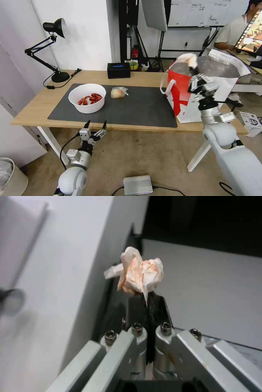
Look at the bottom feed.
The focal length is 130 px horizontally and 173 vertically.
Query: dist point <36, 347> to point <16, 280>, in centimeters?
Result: Estimated: 43.8 centimeters.
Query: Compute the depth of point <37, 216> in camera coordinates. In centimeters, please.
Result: 103.7 centimeters.
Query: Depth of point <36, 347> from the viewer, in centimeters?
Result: I'd estimate 77.9 centimeters.
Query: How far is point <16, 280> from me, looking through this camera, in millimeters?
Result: Roughly 941 millimeters from the viewpoint.
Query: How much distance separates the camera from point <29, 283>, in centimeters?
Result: 91.9 centimeters, roughly.
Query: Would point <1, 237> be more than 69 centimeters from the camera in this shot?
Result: Yes
